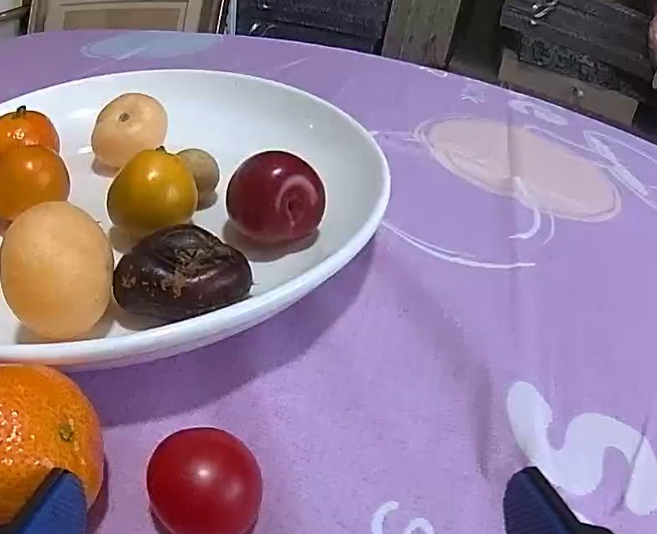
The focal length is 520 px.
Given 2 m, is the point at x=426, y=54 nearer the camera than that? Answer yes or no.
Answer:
Yes.
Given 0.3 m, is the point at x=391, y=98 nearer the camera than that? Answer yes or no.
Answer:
No.
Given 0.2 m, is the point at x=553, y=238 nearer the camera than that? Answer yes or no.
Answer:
No.
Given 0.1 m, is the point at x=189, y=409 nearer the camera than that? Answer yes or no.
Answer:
No.
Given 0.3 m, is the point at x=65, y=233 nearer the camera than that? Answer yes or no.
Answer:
Yes.
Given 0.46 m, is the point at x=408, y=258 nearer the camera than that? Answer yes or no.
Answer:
Yes.
